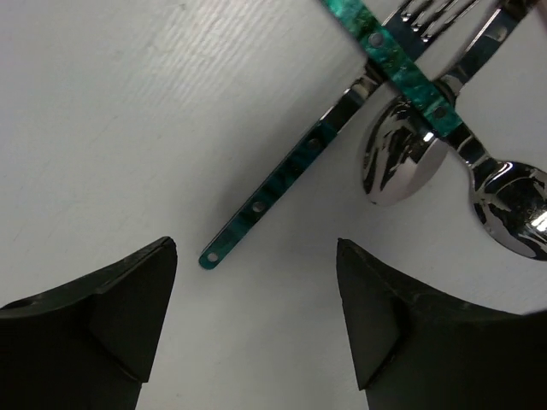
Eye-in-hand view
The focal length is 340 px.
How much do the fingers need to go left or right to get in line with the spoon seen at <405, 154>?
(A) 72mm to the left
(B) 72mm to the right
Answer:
B
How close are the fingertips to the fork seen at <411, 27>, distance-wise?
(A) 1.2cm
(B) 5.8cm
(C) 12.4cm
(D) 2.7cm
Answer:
C
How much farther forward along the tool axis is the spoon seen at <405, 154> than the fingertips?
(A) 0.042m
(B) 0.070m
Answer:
A
